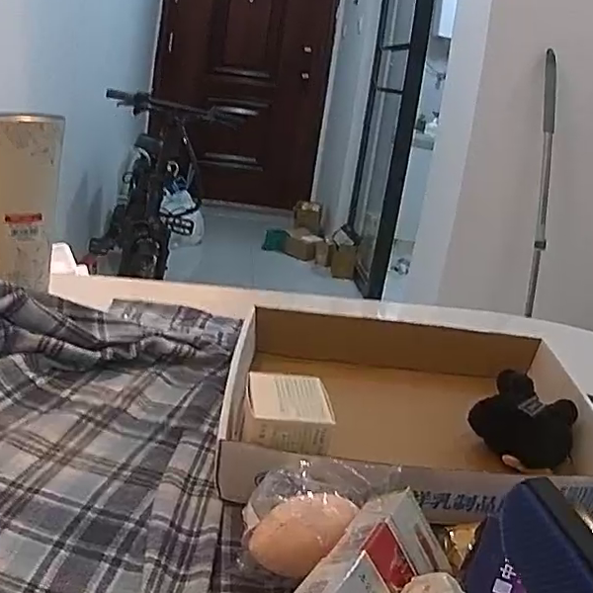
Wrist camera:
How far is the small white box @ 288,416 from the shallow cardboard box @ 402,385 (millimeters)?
171
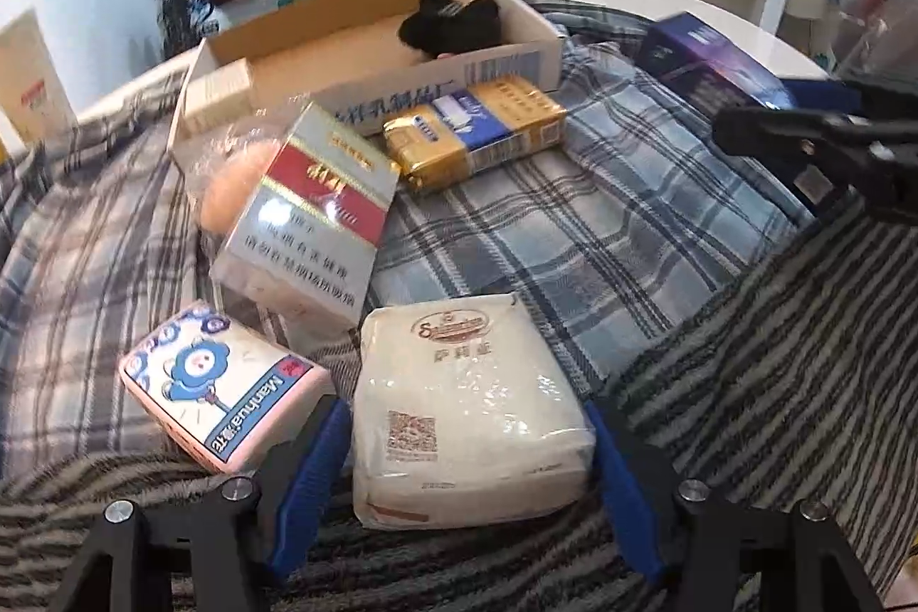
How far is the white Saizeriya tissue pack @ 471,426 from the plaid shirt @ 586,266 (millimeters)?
103
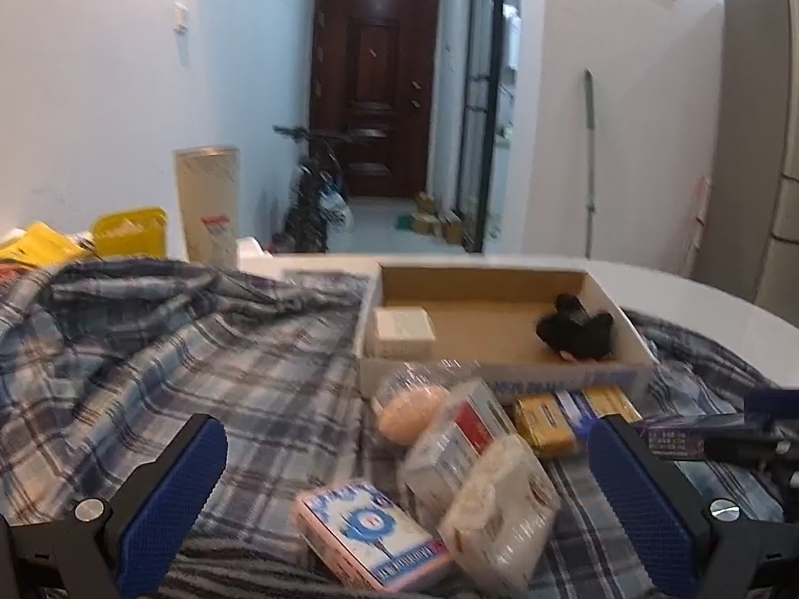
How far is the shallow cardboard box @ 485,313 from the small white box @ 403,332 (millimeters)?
160
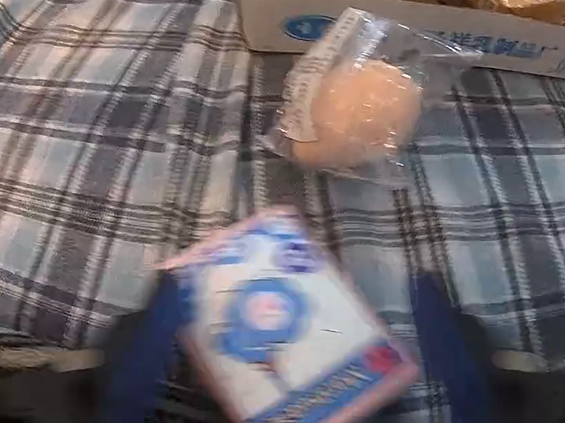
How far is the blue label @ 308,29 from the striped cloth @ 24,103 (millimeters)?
153
